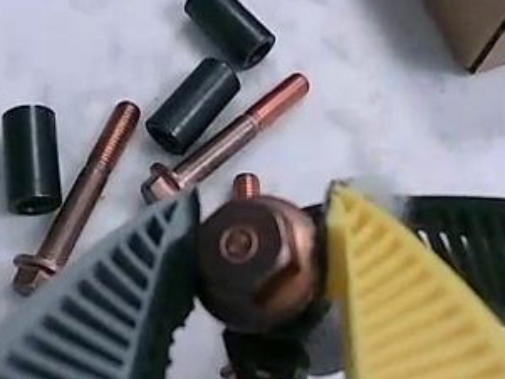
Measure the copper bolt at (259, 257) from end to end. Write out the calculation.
Real span ≈ 2.1 cm
Edges: (257, 198), (263, 332)
Apparent span = sqrt((263 - 257)^2 + (332 - 198)^2) = 134 px
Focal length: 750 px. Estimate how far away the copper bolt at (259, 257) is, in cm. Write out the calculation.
Distance = focal length * real span / apparent span = 750 * 2.1 / 134 = 11.8 cm
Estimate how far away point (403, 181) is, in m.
0.28
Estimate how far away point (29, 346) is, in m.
0.09
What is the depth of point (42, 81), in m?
0.28
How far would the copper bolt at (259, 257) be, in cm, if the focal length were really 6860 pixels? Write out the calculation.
Distance = focal length * real span / apparent span = 6860 * 2.1 / 134 = 107.5 cm
